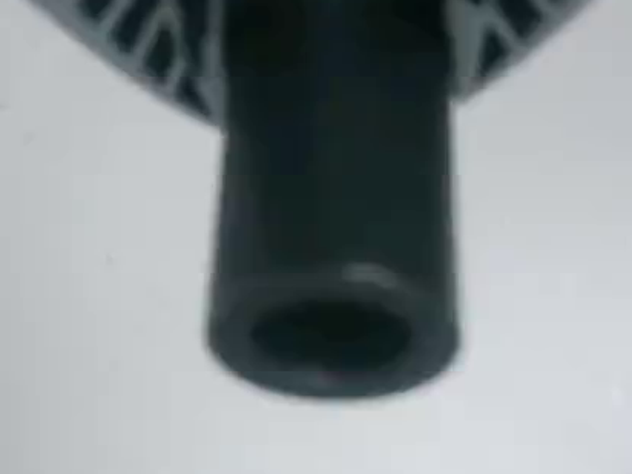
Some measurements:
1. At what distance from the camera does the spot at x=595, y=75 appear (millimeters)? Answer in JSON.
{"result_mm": 298}
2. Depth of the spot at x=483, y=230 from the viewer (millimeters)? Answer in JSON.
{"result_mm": 298}
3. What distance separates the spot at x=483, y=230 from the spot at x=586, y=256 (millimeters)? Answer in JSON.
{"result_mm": 46}
